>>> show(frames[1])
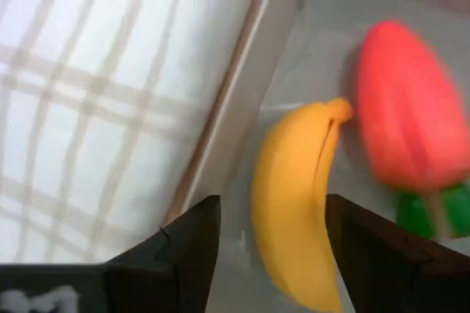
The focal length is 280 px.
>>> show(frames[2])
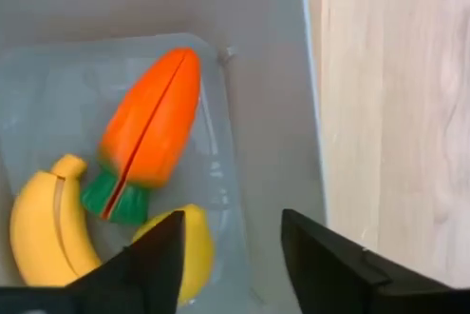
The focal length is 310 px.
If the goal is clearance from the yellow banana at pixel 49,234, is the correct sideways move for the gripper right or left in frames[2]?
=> Right.
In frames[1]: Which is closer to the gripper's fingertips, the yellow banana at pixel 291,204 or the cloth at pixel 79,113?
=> The yellow banana.
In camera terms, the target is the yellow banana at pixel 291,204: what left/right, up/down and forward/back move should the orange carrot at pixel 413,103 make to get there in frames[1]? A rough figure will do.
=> 0.04m to the left; 0.04m down; 0.01m forward.
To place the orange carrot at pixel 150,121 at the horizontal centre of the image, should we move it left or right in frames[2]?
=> Right.
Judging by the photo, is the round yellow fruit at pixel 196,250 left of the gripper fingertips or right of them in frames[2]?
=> Left.
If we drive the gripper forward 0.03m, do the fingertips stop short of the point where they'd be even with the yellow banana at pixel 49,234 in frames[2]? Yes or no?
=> No.
